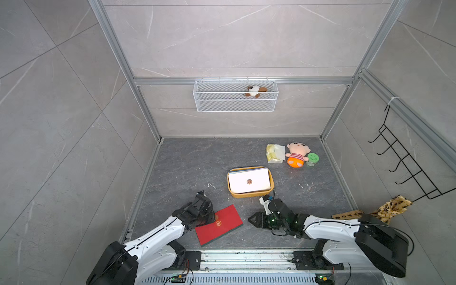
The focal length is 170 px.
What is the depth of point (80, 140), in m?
0.637
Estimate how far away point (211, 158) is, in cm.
111.7
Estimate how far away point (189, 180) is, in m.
1.010
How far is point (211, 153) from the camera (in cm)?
114.0
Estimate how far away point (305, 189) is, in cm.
97.3
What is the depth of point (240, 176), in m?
0.954
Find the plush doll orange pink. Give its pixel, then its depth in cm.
(296, 157), 104.3 cm
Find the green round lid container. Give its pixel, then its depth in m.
(313, 158), 1.049 m
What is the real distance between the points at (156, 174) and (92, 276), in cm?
65.3
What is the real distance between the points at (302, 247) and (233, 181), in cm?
44.8
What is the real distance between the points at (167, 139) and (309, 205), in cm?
98.9
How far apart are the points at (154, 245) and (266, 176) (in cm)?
63.6
